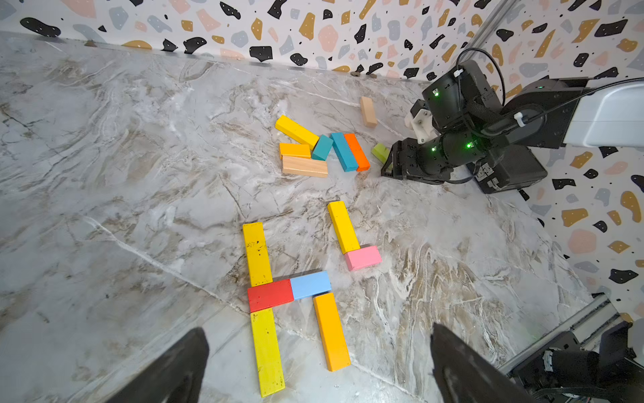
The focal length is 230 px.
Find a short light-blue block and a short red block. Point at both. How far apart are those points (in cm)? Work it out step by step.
Short light-blue block: pixel (312, 284), depth ~ 33.6 cm
Short red block: pixel (267, 296), depth ~ 31.1 cm
Offset in the image plane ~ 6.1 cm
Depth offset = 33.6 - 31.1 = 2.5 cm
Straight-line distance = sqrt(offset in the image plane**2 + depth offset**2) = sqrt(6.1**2 + 2.5**2) = 6.6 cm
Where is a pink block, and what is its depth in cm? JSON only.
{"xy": [363, 258], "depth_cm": 38.1}
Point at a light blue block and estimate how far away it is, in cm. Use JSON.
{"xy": [325, 143], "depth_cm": 47.3}
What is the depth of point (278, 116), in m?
0.49
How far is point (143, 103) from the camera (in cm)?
40.2
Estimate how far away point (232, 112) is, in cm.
45.4
